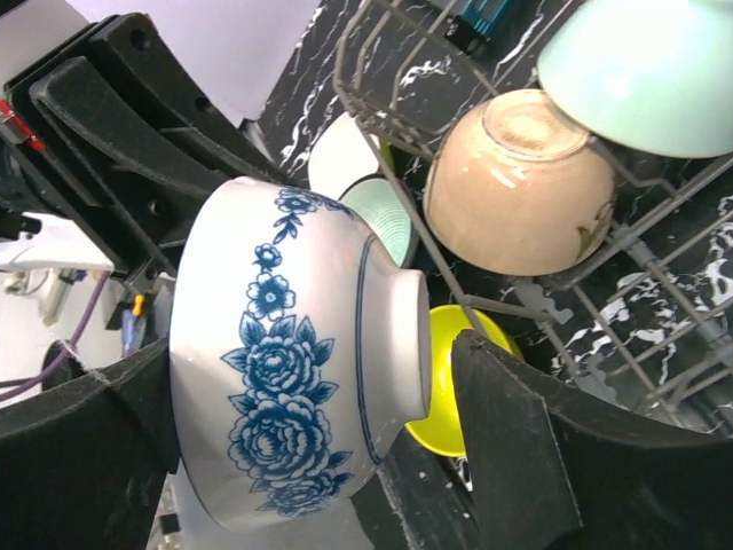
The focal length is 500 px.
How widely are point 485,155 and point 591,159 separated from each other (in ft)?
0.179

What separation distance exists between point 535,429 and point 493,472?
0.029 m

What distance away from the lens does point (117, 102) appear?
17.8 centimetres

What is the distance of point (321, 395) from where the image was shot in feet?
0.401

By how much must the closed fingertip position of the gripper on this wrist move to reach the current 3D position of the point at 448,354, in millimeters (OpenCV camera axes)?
(82, 49, 275)

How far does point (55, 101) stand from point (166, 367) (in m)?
0.108

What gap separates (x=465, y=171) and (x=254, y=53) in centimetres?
54.3

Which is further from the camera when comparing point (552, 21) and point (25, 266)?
point (25, 266)

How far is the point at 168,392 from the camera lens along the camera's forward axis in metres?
0.117

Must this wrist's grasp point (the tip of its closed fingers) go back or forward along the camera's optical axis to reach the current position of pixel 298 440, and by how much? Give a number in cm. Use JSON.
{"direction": "back", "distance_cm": 2.6}

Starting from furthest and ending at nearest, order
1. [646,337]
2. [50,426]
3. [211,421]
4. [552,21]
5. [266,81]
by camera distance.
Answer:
[266,81]
[552,21]
[646,337]
[211,421]
[50,426]

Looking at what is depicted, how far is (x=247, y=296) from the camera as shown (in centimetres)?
12.3

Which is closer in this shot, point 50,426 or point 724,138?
point 50,426

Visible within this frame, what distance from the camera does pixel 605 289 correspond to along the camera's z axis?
0.358m

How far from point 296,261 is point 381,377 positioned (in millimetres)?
39

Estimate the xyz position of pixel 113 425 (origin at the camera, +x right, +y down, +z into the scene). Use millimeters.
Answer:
(-46, 27, 88)

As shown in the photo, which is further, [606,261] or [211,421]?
[606,261]

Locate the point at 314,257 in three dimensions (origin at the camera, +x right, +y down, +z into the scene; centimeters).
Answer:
(-1.4, -0.5, 13.0)

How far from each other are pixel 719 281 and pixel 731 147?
0.312 feet

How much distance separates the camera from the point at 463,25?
45.0cm

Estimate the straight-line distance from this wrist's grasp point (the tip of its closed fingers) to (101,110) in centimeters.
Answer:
11.5

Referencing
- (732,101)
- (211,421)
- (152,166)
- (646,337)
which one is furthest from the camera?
(646,337)

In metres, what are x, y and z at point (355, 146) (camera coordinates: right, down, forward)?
(-0.012, -0.131, 0.509)

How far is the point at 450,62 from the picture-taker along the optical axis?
0.497m

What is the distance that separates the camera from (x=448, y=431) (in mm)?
397

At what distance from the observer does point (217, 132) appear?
19.9cm

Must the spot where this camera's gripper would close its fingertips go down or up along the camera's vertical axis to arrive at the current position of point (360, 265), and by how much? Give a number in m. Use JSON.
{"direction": "up", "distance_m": 0.022}
